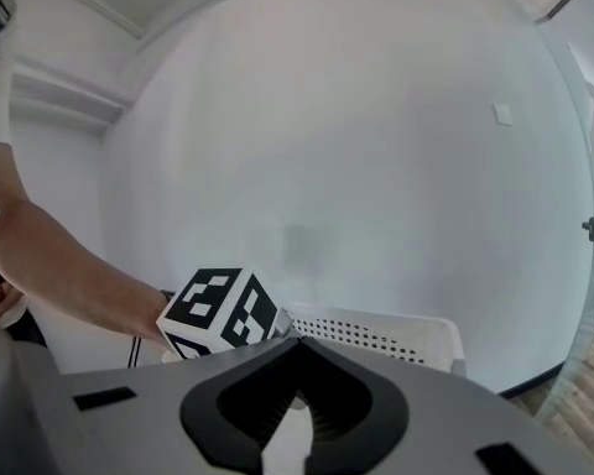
In camera coordinates, point (180, 312) has a depth of 5 in.
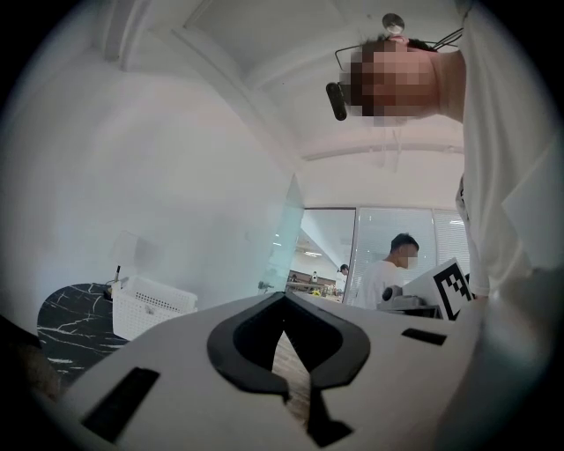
In camera coordinates, point (285, 144) has a depth of 86 in.
